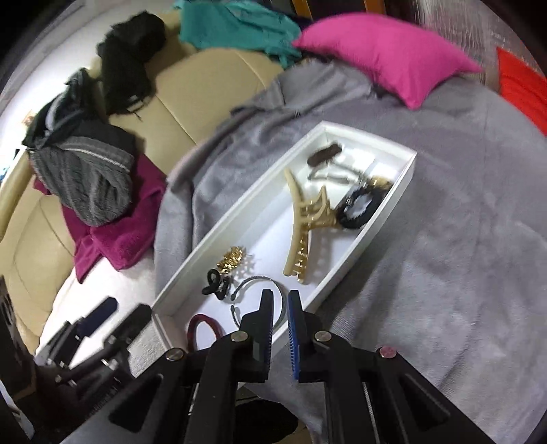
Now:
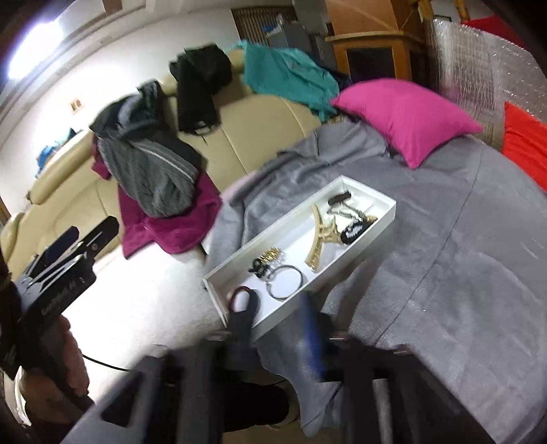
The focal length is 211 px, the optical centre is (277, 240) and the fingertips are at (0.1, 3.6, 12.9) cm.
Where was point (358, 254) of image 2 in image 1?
[369, 242]
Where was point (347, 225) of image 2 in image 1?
[343, 197]
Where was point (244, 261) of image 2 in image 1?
[196, 274]
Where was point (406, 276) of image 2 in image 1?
[445, 272]
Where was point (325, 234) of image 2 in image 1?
[313, 217]
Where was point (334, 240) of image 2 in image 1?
[327, 225]
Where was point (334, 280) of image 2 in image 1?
[339, 293]
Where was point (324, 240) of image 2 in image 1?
[312, 227]
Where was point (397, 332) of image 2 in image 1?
[438, 365]
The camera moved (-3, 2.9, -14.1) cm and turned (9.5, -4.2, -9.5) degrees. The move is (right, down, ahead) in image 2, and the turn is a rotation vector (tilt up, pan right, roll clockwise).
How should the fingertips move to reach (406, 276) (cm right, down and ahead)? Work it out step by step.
Same point in image 1: (445, 272)
Lens distortion: too large to triangulate
Depth ≈ 27.5 cm
Right of the camera ≈ 19.8 cm
Down from the camera ≈ 5.4 cm
Offset = (right, down, depth) - fingertips = (19.8, 5.4, 27.5) - (0.1, 3.6, 12.9) = (19.7, 1.8, 14.6) cm
Between the fingers? no
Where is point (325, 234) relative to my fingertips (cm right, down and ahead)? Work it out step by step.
Same point in image 1: (313, 217)
Lens distortion: small
With the camera's turn undone = (313, 217) rotated by (-9.5, 4.2, 9.5) degrees = (329, 260)
Disparity in y = 260 - 234 = 26 px
Pixels from centre = 260 - 240 = 20 px
Depth = (focal length · move down - pixels from centre · move ahead) / disparity = (211 · 2.9 - 20 · (-14.1)) / 26 = (611.9 - (-282)) / 26 = 893.9 / 26 = 34.4 cm
Right of the camera ≈ 8.1 cm
Down from the camera ≈ -1.1 cm
Offset = (right, down, depth) - fingertips = (8.1, -1.1, 34.4) - (0.1, 3.6, 12.9) = (8.0, -4.7, 21.5) cm
Between the fingers? no
